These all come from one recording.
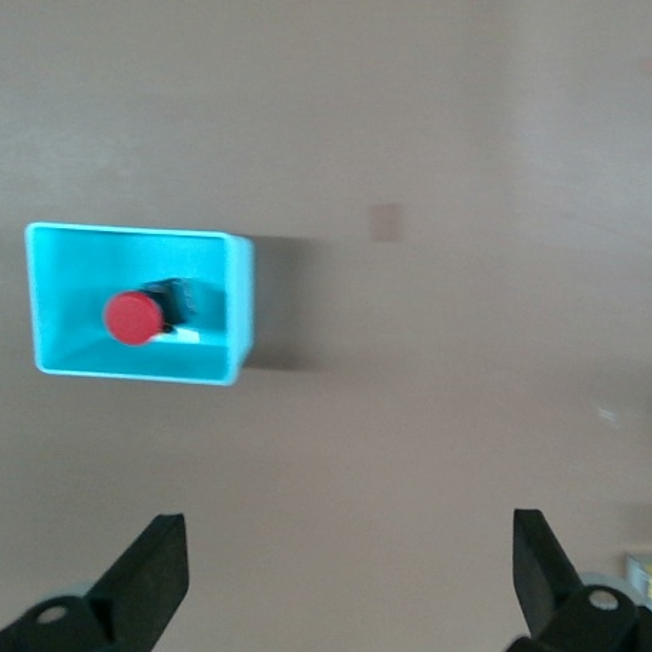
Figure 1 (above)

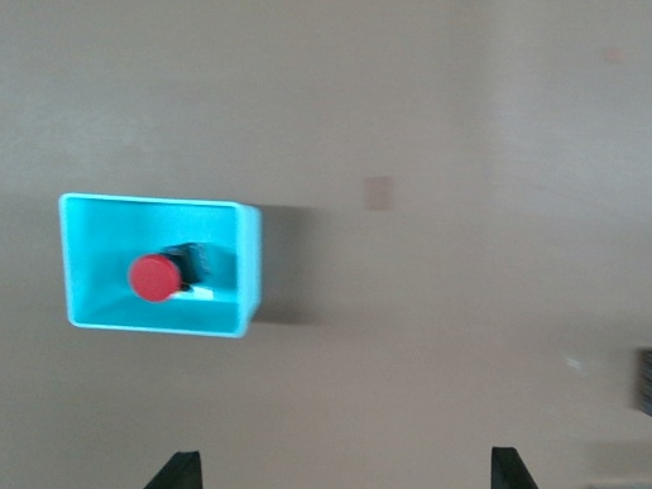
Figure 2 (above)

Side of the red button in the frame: left.
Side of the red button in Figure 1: left.
